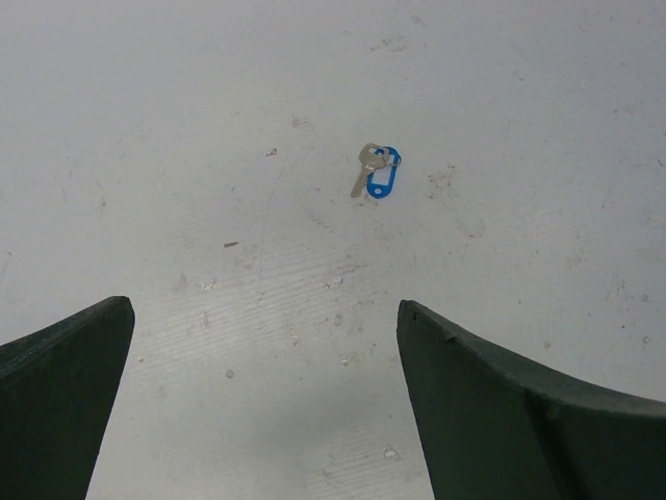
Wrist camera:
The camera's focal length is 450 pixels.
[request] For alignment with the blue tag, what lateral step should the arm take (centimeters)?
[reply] right: 9.3
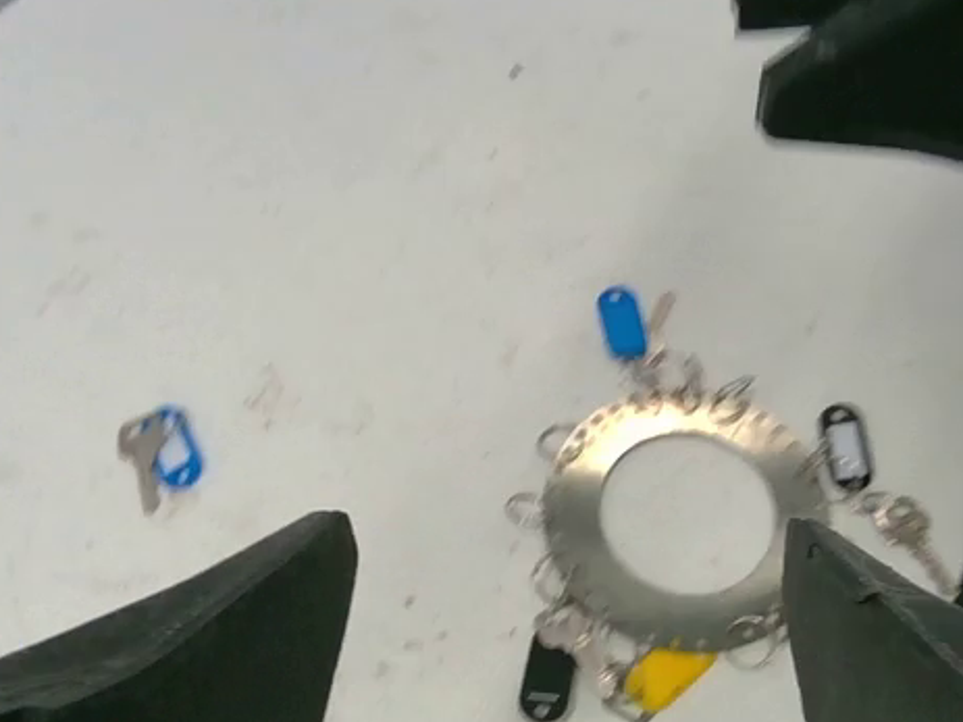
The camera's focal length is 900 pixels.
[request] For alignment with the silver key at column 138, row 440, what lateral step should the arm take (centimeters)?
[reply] left: 22.9
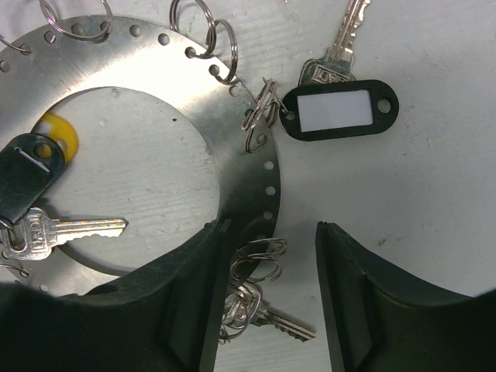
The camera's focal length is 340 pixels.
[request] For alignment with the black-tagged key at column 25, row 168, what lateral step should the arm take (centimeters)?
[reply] left: 10.4
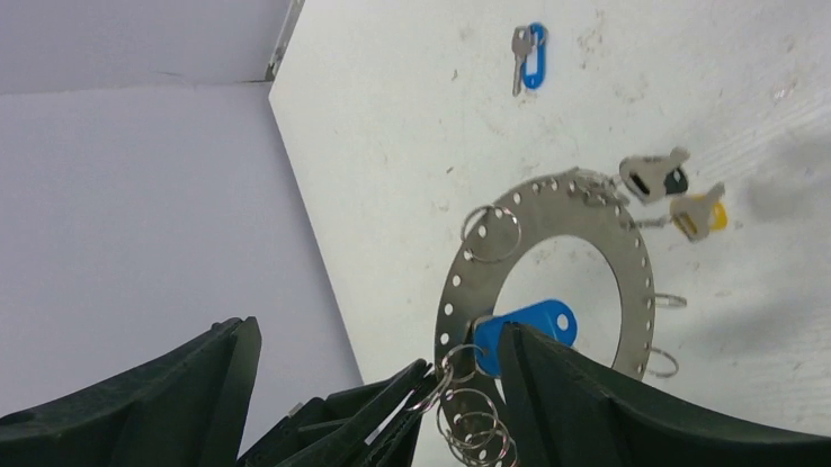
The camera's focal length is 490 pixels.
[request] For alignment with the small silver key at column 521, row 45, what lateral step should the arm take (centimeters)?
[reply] right: 11.3
